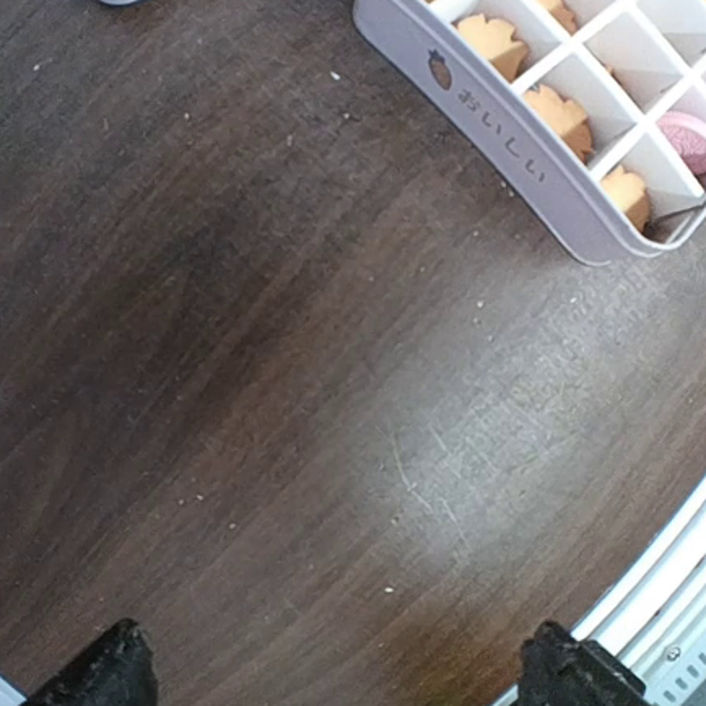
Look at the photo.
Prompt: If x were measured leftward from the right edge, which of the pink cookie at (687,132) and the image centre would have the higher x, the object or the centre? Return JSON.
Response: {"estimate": "the centre"}

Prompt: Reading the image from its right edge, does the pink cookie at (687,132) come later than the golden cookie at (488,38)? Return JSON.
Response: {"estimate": "no"}

